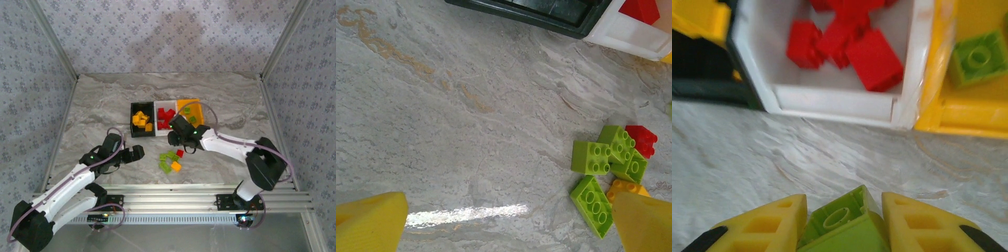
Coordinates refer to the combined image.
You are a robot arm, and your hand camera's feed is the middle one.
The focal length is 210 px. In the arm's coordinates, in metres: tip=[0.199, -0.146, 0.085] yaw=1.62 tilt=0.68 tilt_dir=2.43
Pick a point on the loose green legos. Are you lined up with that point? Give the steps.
Loose green legos: pixel (591, 158)
Going straight down, the gripper lands at: (462, 173)
Offset right in the image ≈ 0.120 m
Offset up in the image ≈ 0.007 m
Image right, in the arm's axes = (cos(yaw), sin(yaw)) = (cos(1.62), sin(1.62)) = (-0.049, 0.999)
Image up, in the arm's axes = (-sin(yaw), cos(yaw)) = (-0.999, -0.049)
Move = offset right × image right + offset up × image up = 0.120 × (-0.049, 0.999) + 0.007 × (-0.999, -0.049) = (-0.013, 0.120) m
New position = tip + move = (0.199, -0.146) + (-0.013, 0.120) = (0.186, -0.026) m
Length of the move = √((-0.013)² + 0.120²) = 0.121 m
Lined up (within 0.02 m)? 0.121 ≥ 0.02, so no
